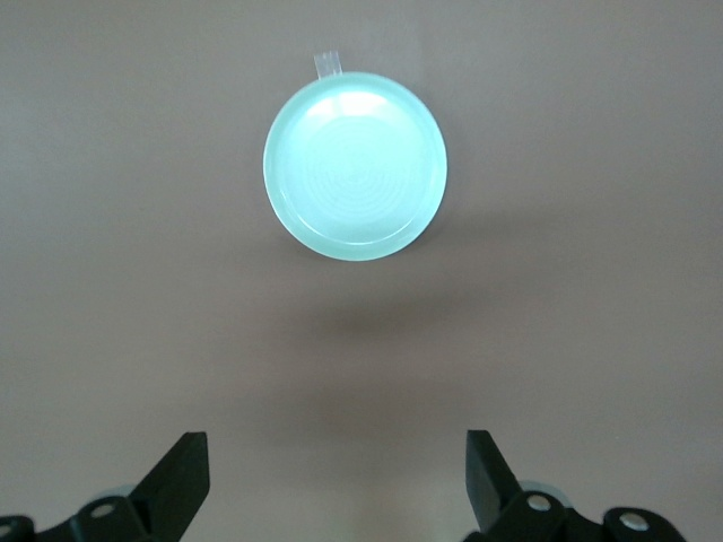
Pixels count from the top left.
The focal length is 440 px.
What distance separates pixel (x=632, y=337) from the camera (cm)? 49.2 cm
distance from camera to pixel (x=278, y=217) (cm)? 46.4 cm
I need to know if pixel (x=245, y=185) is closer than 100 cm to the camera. yes
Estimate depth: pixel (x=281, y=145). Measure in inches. 17.4 in
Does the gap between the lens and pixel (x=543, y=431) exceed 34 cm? yes
